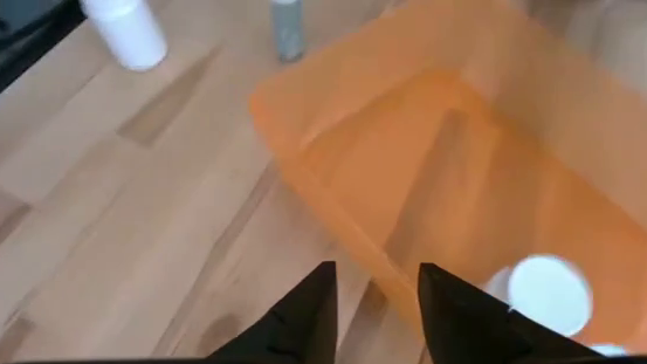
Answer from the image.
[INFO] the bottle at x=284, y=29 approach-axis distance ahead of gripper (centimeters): 21.8
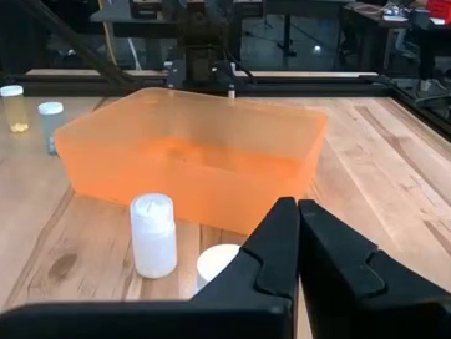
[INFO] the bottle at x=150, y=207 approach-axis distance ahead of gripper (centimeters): 16.8
